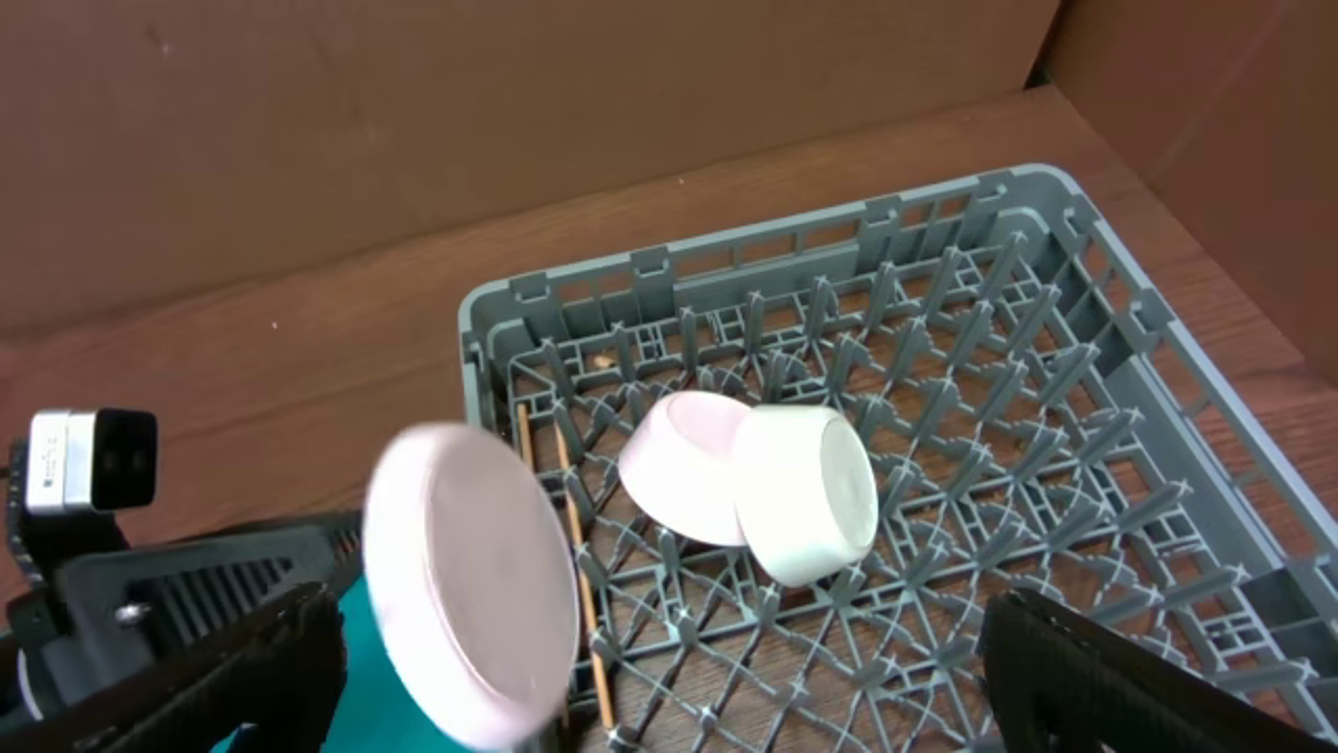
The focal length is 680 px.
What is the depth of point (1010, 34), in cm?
66.0
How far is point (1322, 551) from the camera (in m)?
0.380
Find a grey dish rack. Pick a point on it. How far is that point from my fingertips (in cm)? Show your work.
Where the fingertips would meet: pixel (661, 622), depth ~ 9.5 cm
Grey dish rack: pixel (946, 306), depth ~ 58.5 cm
Ahead = object depth - fingertip depth = 58.5 - 9.5 = 49.0 cm
Right of the fingertips ~ 24.5 cm
Down from the fingertips ~ -9.3 cm
Total distance = sqrt(ahead**2 + right**2 + down**2) = sqrt(49.0**2 + 24.5**2 + (-9.3)**2) = 55.6 cm
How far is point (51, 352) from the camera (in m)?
0.653
